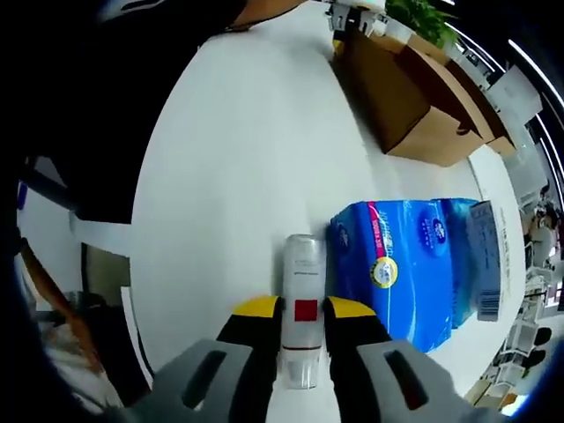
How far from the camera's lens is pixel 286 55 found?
0.24 meters

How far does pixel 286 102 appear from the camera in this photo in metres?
0.20

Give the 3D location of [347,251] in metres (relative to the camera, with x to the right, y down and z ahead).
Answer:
(0.037, 0.026, 0.126)

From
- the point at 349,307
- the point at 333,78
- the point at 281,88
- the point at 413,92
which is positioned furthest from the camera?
the point at 333,78

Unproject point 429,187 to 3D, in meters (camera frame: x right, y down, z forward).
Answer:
(0.187, -0.039, 0.209)

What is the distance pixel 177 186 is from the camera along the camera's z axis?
150 mm

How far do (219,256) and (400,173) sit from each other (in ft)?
0.72

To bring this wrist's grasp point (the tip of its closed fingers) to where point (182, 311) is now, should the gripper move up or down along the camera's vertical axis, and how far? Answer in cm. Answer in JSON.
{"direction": "down", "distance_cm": 2.6}

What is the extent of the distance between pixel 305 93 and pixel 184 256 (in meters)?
0.24

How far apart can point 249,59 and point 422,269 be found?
367mm

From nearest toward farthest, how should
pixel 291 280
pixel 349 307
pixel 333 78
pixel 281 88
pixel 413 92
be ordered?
1. pixel 349 307
2. pixel 291 280
3. pixel 413 92
4. pixel 281 88
5. pixel 333 78

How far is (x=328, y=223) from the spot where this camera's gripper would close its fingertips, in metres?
0.06

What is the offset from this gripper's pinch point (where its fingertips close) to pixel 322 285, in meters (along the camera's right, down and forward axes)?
(0.006, -0.011, -0.016)

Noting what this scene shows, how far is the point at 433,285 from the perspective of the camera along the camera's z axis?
10.2 cm

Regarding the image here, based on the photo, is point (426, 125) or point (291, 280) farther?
point (426, 125)

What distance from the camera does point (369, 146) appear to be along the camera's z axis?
0.20m

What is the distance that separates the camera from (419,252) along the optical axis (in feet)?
0.35

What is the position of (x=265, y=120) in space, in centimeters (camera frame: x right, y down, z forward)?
(-3.3, -10.7, 18.8)

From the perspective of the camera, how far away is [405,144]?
18.0cm

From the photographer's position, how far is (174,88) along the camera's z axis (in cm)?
18.5

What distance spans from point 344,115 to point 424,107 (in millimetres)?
111

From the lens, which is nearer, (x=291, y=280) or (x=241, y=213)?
(x=291, y=280)

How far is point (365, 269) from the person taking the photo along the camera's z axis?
0.11m

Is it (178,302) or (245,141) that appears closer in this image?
(178,302)

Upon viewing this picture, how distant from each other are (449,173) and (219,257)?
357 mm

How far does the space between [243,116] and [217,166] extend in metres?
0.07

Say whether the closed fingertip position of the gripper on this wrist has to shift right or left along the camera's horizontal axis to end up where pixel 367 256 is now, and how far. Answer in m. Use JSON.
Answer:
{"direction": "right", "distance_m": 0.033}
